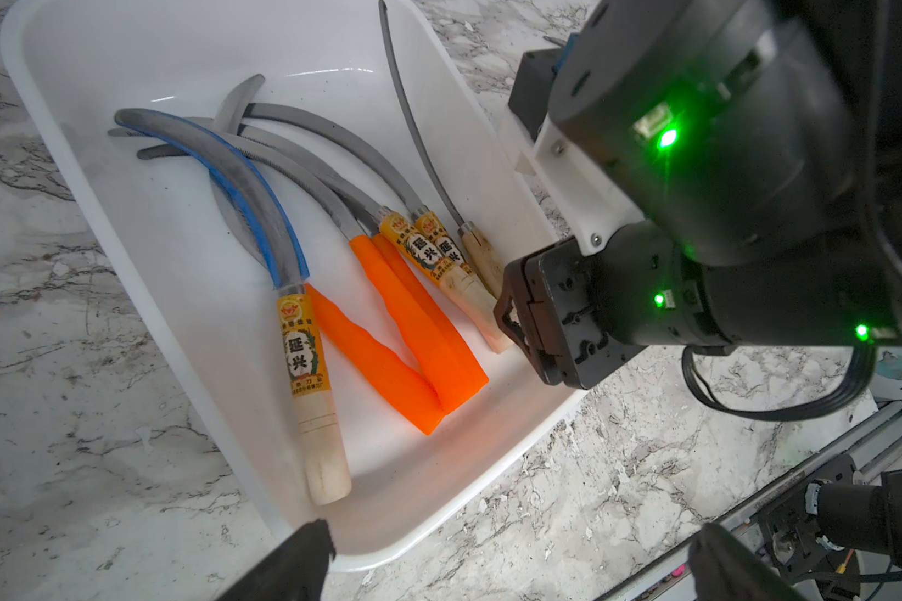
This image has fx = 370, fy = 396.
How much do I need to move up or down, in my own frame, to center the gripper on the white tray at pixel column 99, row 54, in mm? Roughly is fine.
up: 127
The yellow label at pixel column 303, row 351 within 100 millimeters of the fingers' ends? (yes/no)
No.
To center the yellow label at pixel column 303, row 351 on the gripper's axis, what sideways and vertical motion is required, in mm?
left: 131 and down: 35
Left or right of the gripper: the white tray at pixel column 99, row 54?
left
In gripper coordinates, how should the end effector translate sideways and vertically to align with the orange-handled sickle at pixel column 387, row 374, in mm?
left: 83 and down: 61
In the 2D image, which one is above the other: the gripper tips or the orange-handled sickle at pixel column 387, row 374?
The orange-handled sickle at pixel column 387, row 374.
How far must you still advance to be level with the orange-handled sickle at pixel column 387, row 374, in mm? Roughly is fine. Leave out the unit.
163
